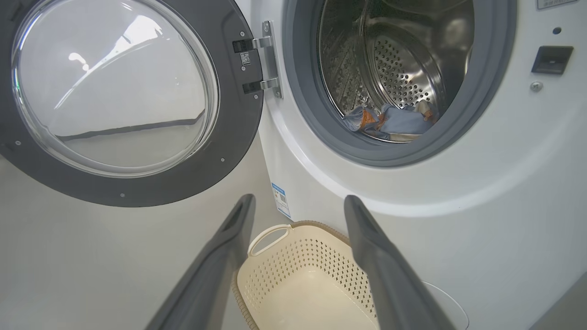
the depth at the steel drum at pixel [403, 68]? 55.6 centimeters
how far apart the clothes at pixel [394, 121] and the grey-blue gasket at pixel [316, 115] 14.8 centimeters
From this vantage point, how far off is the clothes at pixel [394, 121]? 41.9 centimeters
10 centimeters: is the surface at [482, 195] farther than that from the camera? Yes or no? yes
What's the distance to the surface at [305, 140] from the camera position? 47.8 centimeters
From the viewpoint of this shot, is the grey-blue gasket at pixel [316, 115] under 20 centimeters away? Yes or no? no
